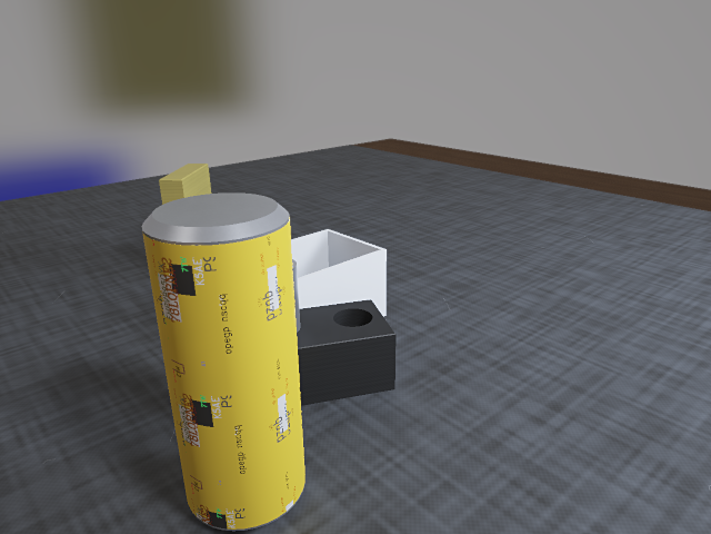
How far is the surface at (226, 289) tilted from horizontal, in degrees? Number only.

90

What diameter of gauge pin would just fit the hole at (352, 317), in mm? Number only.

24

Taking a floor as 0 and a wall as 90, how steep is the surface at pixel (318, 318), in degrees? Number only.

0

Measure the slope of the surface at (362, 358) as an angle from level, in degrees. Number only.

90

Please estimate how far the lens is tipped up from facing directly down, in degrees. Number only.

68

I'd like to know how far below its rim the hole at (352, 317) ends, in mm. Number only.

12

